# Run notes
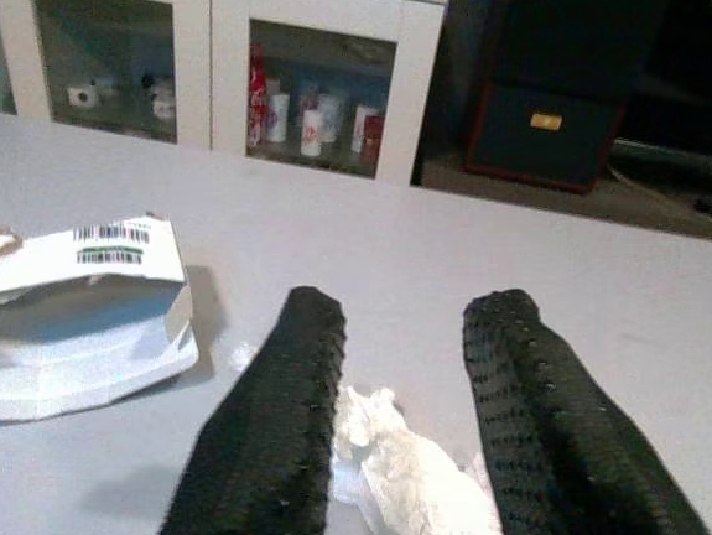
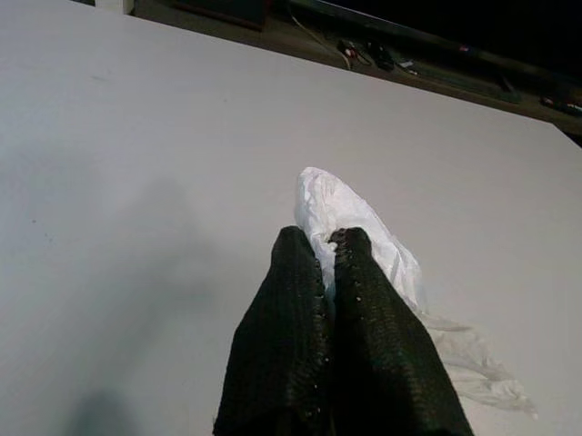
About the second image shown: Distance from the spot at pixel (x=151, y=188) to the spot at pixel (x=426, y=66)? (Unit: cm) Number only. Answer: 99
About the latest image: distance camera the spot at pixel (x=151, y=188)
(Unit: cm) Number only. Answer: 26
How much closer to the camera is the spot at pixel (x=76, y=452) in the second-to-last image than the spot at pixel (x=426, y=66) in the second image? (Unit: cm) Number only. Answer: 86
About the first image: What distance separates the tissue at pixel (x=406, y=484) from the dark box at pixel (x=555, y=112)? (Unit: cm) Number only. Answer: 84
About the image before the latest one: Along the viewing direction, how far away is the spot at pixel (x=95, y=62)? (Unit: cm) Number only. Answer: 86
